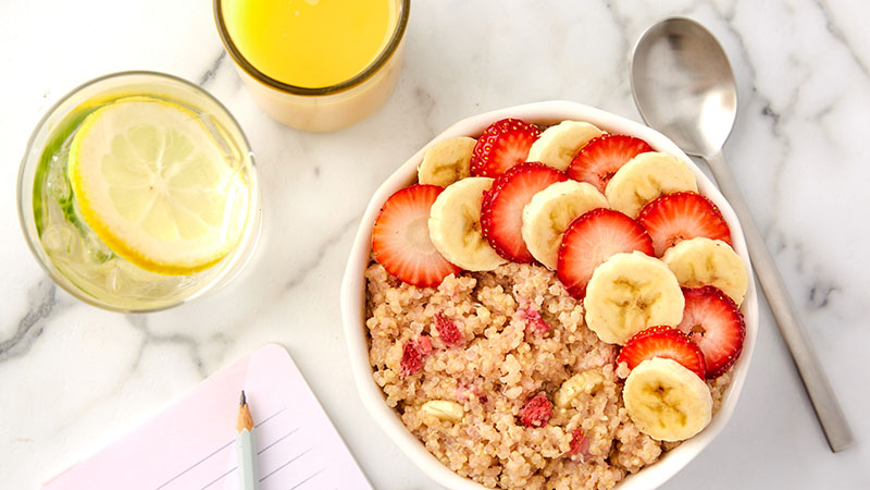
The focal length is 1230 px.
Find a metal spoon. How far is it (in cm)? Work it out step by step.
Position in the image: (704, 129)
Edges: (658, 24), (844, 445)
Span in pixels = sqrt((844 - 658)**2 + (445 - 24)**2) = 460 px
True span ~ 18.2 cm
Depth = focal length * true span / span in pixels = 1230 * 18.2 / 460 = 48.7 cm
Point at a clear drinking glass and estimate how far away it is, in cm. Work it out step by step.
Position in the image: (78, 235)
Edges: (39, 261), (235, 120)
Span in pixels = sqrt((235 - 39)**2 + (261 - 120)**2) = 241 px
True span ~ 9.0 cm
Depth = focal length * true span / span in pixels = 1230 * 9.0 / 241 = 45.9 cm
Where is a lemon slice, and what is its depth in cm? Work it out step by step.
Position in the image: (157, 186)
Edges: (87, 117), (226, 254)
Span in pixels = sqrt((226 - 87)**2 + (254 - 117)**2) = 195 px
True span ~ 7.2 cm
Depth = focal length * true span / span in pixels = 1230 * 7.2 / 195 = 45.4 cm
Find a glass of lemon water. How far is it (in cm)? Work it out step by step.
Position in the image: (138, 192)
Edges: (27, 146), (256, 240)
Span in pixels = sqrt((256 - 27)**2 + (240 - 146)**2) = 248 px
True span ~ 9.1 cm
Depth = focal length * true span / span in pixels = 1230 * 9.1 / 248 = 45.1 cm
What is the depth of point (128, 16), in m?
0.488
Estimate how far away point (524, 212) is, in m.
0.417
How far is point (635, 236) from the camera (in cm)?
41.3
